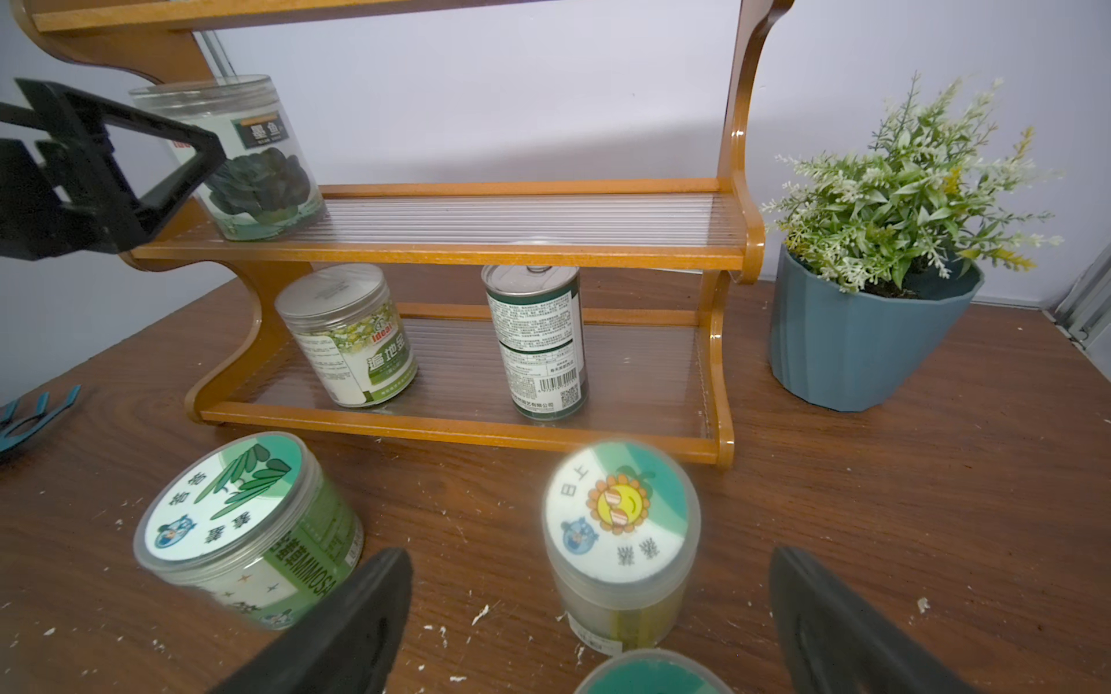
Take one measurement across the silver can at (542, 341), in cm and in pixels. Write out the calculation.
True span ≈ 6.7 cm
Edge pixels: (499, 345), (582, 338)
Span in pixels = √((582 - 499)² + (345 - 338)²) = 83 px
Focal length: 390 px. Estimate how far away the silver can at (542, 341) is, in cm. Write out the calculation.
Distance from the camera = focal length · true span / span in pixels = 390 · 6.7 / 83 = 31.5 cm
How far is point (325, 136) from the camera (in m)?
0.625
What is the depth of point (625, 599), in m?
0.184
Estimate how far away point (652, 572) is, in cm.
18.6
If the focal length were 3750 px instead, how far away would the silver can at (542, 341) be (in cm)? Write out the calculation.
Distance from the camera = focal length · true span / span in pixels = 3750 · 6.7 / 83 = 302.7 cm
